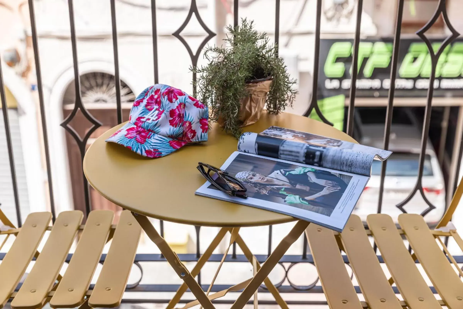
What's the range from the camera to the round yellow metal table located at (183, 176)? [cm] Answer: around 129.5 cm
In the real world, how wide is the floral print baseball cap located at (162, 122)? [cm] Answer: around 15.7 cm
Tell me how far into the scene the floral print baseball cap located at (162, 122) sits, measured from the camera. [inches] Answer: around 56.3 in
